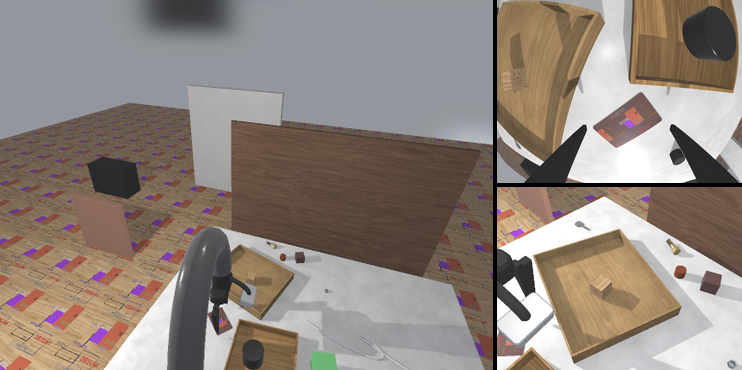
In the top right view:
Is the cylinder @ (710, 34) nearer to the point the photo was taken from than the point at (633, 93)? Yes.
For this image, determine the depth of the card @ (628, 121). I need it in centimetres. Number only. 13.9
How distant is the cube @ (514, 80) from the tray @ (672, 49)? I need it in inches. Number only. 8.4
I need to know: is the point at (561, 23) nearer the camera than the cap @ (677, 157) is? Yes.
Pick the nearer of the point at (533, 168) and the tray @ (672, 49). tray @ (672, 49)
